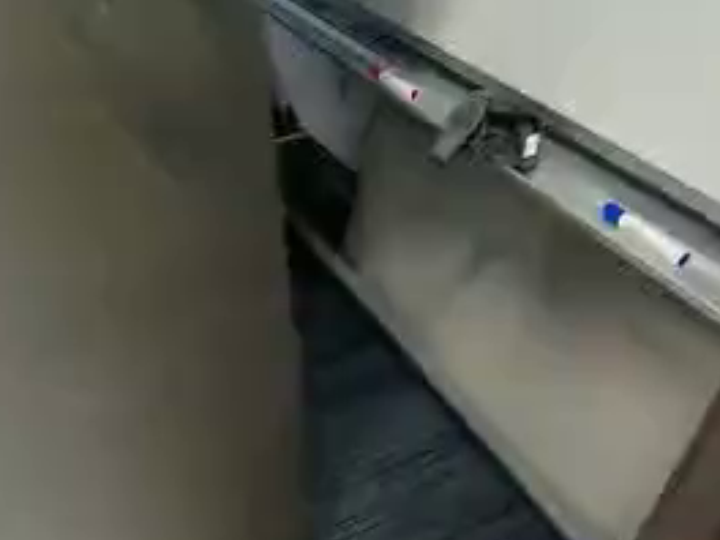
The surface at column 680, row 497 and the surface at column 388, row 375 sit about 117 centimeters from each other.
Seen from the camera, the surface at column 508, row 440 lies at a depth of 131 centimeters.
The camera is separated from the surface at column 557, row 519 by 118 centimeters.
Between the surface at column 388, row 375 and the surface at column 315, row 257, the object deeper in the scene is the surface at column 315, row 257.
A string stretched from the surface at column 315, row 257 to the surface at column 508, row 440 would measure 83 centimeters.
In this image, the depth of the surface at column 680, row 497 is roughly 38 centimeters.
